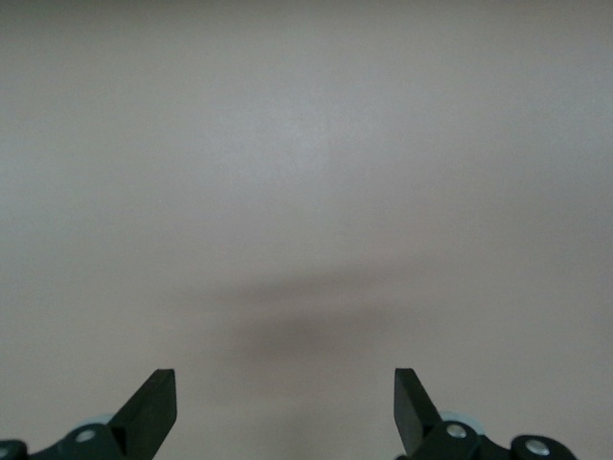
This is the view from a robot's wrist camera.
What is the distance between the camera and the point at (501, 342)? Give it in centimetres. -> The camera is 60.9cm from the point at (501, 342).
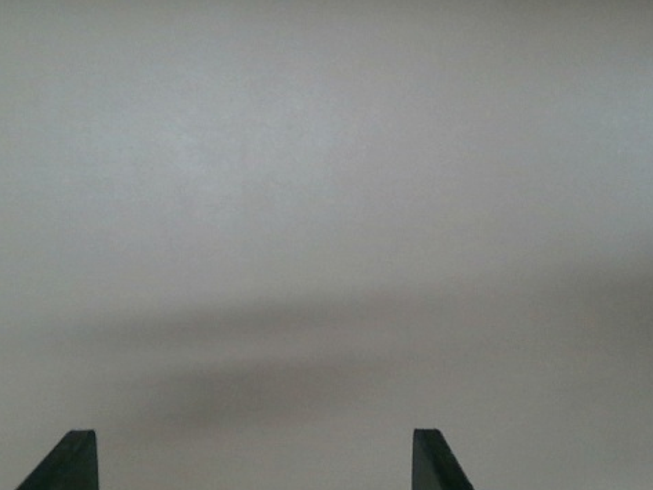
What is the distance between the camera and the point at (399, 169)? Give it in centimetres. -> The camera is 56.5cm from the point at (399, 169).
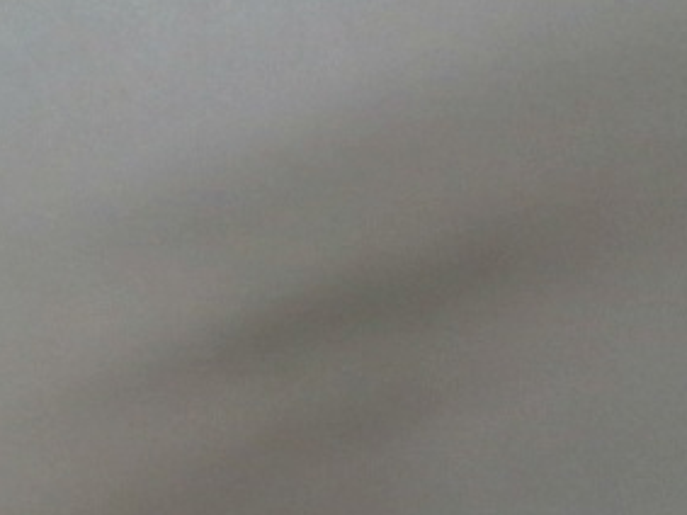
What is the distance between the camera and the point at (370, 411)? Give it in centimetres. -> The camera is 51.0cm from the point at (370, 411).
